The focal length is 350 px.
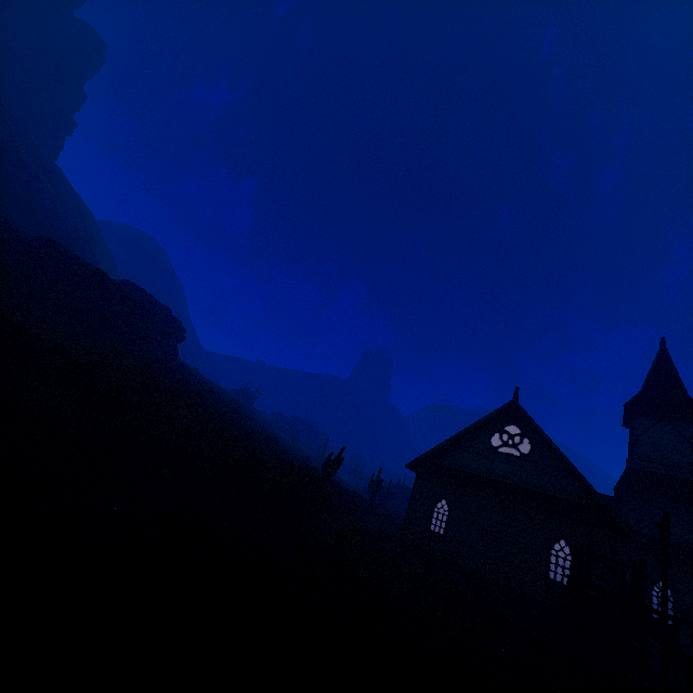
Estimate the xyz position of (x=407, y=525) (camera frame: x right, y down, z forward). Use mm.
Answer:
(3666, 10740, 20766)

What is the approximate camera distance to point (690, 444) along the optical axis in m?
20.6

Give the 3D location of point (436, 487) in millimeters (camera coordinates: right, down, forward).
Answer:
(5463, 8539, 20938)

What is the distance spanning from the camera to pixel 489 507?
1894cm

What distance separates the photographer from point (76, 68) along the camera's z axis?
56.0 metres

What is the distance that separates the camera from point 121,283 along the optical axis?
41281mm

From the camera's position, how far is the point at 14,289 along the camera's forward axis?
21.5 meters

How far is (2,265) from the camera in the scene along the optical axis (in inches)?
882

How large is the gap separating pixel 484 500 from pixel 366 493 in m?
36.3

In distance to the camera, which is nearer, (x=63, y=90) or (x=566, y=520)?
(x=566, y=520)

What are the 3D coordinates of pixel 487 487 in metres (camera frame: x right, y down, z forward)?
(7.80, 7.80, 19.12)

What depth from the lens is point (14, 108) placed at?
166ft

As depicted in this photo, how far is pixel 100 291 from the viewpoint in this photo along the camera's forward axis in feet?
105

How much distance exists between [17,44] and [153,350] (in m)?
55.7

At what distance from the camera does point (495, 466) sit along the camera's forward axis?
19.8m

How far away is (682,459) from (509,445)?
10.6m

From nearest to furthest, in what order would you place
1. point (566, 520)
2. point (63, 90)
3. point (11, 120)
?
1. point (566, 520)
2. point (11, 120)
3. point (63, 90)

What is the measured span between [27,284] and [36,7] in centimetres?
6241

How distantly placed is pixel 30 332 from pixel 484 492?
24323mm

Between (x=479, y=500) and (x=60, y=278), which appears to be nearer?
(x=479, y=500)

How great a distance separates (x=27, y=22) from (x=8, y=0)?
2732mm

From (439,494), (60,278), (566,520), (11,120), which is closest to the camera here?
(566,520)

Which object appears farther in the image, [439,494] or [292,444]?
[292,444]
